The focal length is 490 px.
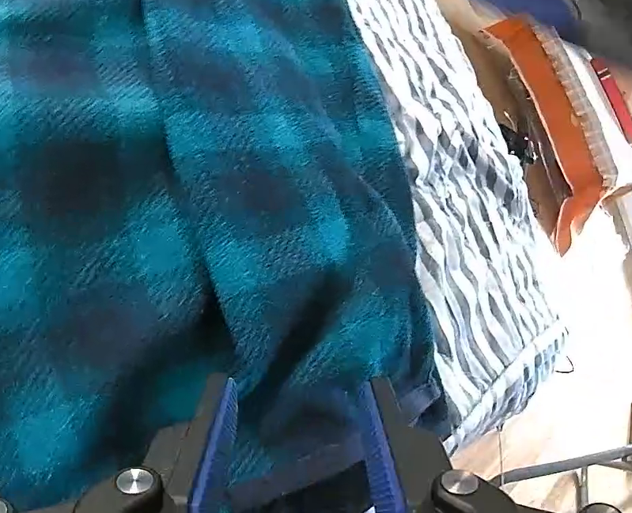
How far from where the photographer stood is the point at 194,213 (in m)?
0.170

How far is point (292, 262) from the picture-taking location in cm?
18.1

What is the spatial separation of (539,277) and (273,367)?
37.6cm

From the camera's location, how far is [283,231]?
0.606 ft

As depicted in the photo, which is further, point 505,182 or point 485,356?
point 505,182

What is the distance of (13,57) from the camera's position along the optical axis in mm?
149

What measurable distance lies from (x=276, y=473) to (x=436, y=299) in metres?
0.180

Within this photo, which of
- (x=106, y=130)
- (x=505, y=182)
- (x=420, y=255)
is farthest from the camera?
(x=505, y=182)

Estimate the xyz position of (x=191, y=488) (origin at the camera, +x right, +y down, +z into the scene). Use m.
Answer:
(-0.022, 0.040, 0.076)

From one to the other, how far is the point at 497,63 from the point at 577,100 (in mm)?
345

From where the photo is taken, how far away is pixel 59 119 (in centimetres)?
15.3

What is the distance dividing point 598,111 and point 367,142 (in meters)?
1.591

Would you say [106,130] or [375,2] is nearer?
[106,130]

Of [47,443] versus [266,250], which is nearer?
[47,443]

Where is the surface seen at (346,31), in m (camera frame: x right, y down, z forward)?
(0.019, -0.136, 0.273)

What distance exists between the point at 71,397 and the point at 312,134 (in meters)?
0.151

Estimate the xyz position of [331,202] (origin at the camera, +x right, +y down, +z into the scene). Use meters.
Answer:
(0.007, -0.023, 0.206)

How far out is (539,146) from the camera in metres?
1.568

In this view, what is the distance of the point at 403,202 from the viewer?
0.252 metres

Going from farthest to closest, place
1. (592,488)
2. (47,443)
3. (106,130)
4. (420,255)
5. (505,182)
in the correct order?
(592,488) > (505,182) > (420,255) > (106,130) > (47,443)

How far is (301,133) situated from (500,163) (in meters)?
0.292

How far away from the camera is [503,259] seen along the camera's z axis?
0.406 metres

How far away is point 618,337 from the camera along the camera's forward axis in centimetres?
208.1
